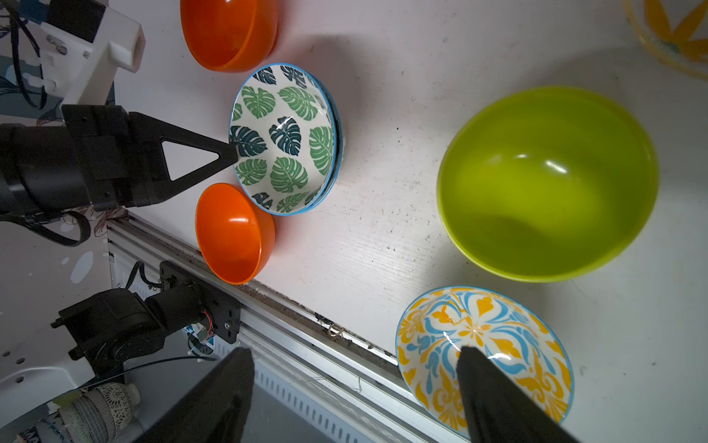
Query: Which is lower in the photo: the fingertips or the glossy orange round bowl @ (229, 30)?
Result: The fingertips.
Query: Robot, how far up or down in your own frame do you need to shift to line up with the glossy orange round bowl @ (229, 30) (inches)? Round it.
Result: up 6
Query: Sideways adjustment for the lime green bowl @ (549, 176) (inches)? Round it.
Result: right 6
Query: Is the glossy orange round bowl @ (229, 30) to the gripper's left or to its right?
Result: left
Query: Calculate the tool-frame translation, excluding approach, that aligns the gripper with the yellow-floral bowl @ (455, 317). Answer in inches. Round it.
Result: right 4; down 4
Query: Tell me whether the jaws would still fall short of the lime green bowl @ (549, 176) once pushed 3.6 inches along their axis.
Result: Yes.
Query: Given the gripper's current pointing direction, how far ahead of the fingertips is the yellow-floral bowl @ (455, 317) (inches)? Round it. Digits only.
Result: 4
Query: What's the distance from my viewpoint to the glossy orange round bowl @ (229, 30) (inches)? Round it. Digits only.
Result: 11
